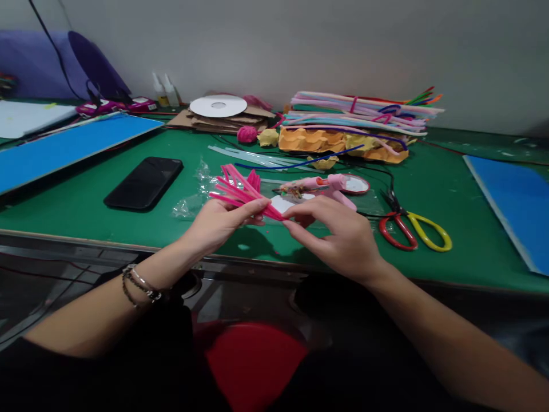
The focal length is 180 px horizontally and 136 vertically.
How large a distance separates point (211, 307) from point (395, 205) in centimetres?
86.7

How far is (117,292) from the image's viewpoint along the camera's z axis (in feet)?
0.499

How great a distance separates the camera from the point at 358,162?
457 millimetres

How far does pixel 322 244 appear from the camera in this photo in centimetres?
18.2

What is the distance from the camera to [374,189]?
0.404 metres

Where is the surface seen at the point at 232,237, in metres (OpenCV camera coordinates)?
(-0.067, 0.066, 0.275)

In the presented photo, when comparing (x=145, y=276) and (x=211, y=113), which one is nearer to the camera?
(x=145, y=276)

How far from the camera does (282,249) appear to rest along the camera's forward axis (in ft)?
0.880

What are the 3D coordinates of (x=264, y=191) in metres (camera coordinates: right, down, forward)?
(-0.021, -0.037, 0.348)

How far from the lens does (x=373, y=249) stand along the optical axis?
6.94 inches

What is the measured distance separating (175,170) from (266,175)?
18.6 centimetres

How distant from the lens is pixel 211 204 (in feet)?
0.656

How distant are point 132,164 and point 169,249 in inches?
11.14

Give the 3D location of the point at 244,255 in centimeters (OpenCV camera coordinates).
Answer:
(-4.5, 9.5, 25.8)

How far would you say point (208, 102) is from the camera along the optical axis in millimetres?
459

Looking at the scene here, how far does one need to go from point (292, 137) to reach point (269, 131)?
0.057 meters

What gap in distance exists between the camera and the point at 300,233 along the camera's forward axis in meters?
0.188

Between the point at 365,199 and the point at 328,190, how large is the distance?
129 mm

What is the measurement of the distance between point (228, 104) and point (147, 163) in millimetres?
305
